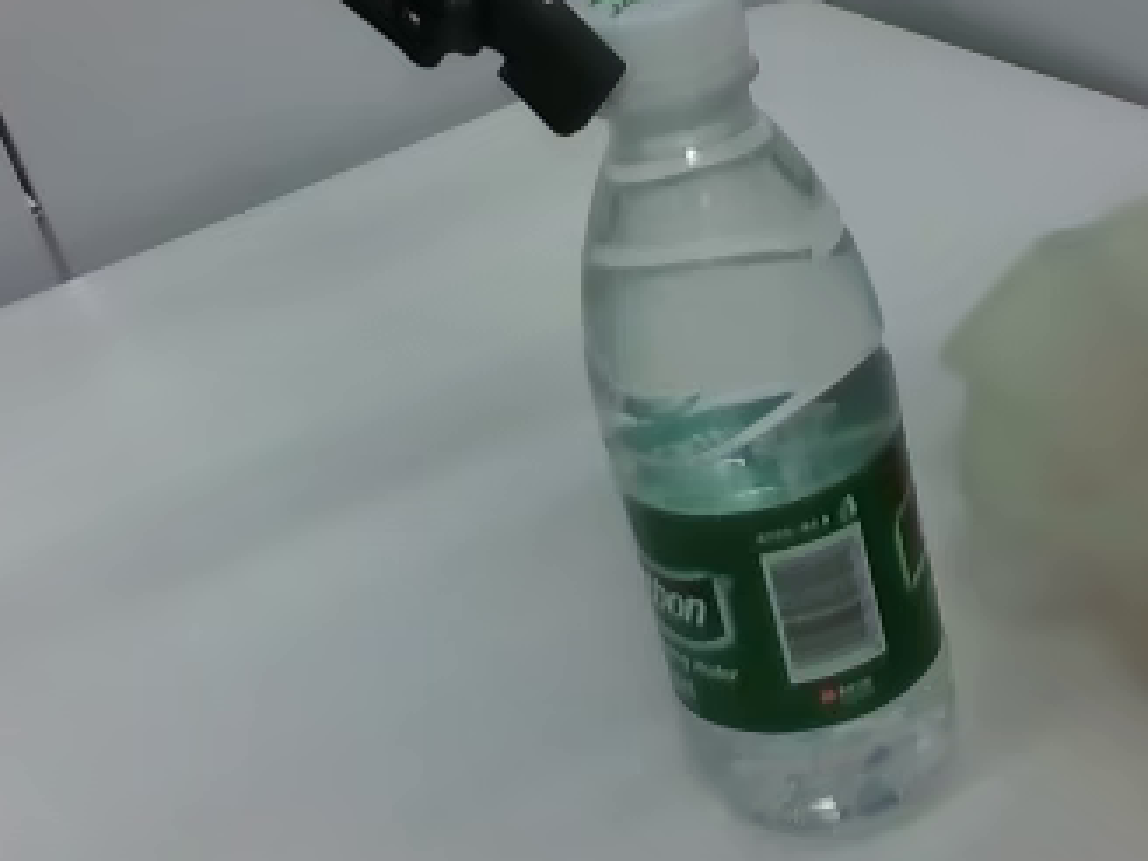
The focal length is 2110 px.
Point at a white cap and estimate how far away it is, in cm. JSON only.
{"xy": [670, 22], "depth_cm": 38.2}
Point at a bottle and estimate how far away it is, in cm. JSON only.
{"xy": [740, 372], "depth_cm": 40.0}
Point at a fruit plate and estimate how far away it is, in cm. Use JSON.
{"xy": [1090, 355], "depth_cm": 52.9}
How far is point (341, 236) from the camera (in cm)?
83.9
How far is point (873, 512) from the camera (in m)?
0.419
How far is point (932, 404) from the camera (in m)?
0.603
